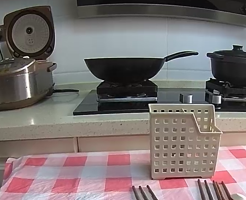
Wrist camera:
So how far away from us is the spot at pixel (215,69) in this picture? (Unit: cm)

About 86.3 cm.

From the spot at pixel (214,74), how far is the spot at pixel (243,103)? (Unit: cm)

About 18.2 cm.

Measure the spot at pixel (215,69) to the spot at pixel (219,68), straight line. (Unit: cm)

About 2.8 cm.

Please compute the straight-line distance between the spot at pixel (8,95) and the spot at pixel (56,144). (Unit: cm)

About 32.8 cm.

